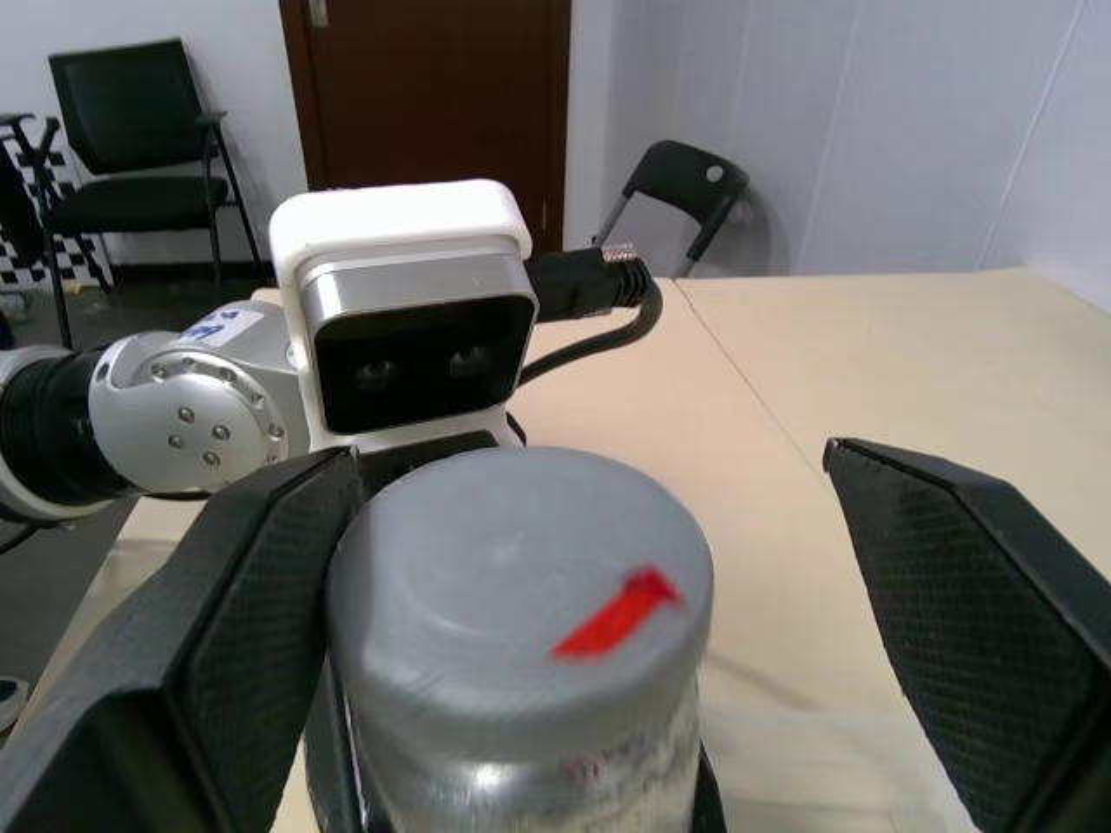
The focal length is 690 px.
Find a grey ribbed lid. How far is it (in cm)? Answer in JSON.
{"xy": [492, 550], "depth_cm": 8.1}
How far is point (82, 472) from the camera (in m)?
0.24
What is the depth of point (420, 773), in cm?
7.2
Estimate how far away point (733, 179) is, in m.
1.22
